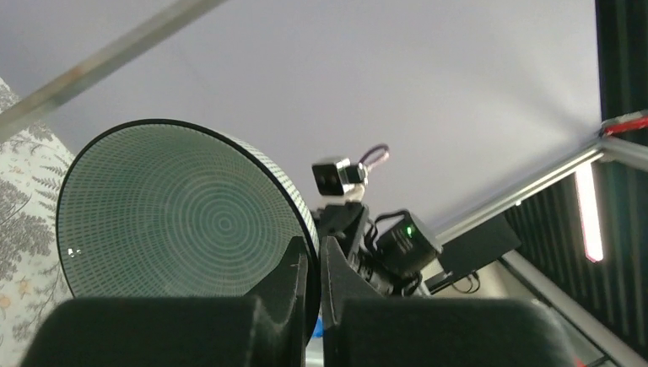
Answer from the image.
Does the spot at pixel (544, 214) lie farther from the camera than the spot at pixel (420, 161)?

yes

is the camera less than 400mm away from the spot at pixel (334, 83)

no

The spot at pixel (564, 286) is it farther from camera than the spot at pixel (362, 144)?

yes

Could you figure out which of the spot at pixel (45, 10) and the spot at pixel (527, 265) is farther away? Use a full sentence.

Checking the spot at pixel (45, 10) against the spot at pixel (527, 265), the farther from the camera turns out to be the spot at pixel (527, 265).

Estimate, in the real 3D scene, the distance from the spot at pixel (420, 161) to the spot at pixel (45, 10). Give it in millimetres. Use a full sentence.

The distance separating the spot at pixel (420, 161) and the spot at pixel (45, 10) is roughly 693mm.

